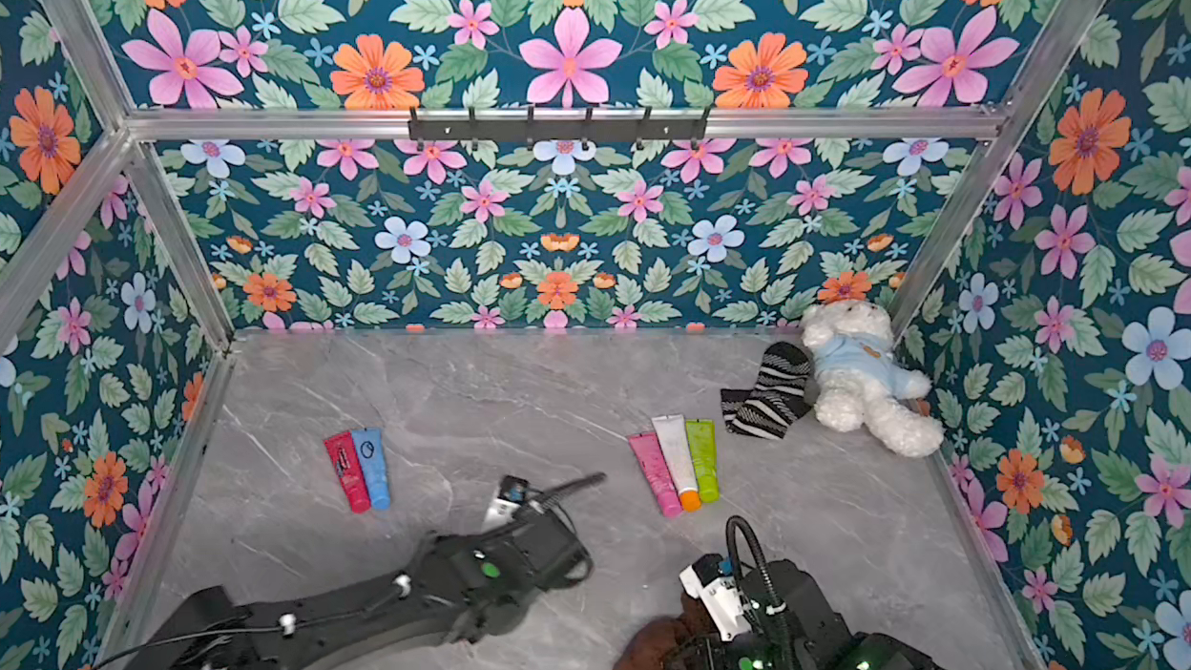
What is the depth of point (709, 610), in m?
0.752
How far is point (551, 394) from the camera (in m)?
1.139
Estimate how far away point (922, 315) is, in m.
1.176
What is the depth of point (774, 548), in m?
0.964
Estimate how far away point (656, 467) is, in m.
1.033
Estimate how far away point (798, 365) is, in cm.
115.4
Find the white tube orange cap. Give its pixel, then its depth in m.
(675, 439), 1.062 m
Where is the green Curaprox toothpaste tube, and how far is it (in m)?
(701, 432), 1.082 m
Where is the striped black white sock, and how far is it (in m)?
(785, 389), 1.118 m
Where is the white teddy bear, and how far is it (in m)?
(862, 384), 1.046 m
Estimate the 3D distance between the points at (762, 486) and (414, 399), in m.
0.553
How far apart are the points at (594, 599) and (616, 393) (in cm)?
35.4
